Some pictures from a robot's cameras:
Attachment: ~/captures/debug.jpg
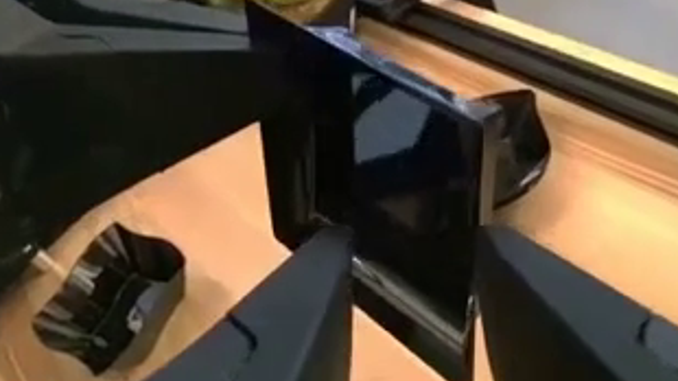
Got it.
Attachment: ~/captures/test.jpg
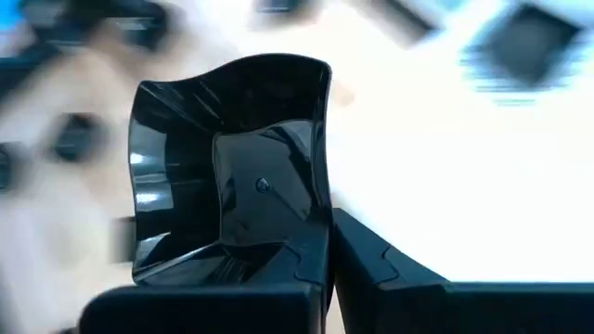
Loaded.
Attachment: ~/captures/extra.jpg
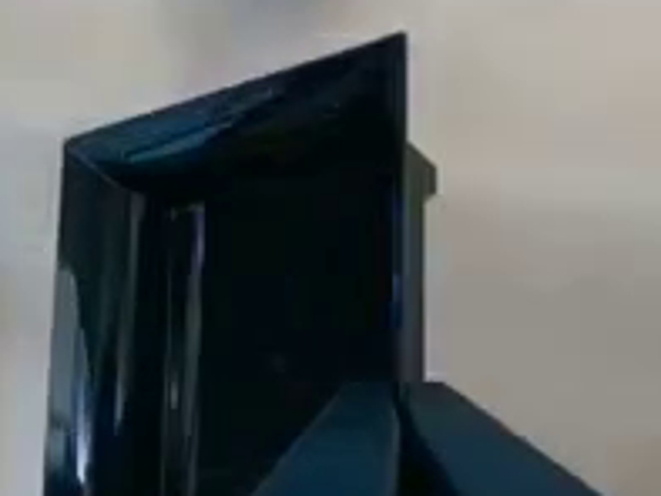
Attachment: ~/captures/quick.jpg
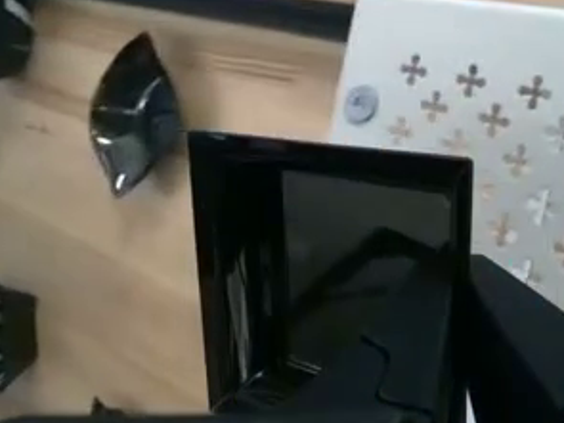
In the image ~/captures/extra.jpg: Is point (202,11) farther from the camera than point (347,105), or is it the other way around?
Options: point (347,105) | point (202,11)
point (202,11)
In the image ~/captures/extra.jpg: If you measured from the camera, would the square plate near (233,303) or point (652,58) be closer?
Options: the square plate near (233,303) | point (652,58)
the square plate near (233,303)
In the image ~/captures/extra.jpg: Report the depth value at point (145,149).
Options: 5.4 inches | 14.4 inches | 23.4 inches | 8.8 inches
5.4 inches
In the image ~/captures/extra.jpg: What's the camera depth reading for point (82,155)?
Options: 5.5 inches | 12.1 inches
5.5 inches
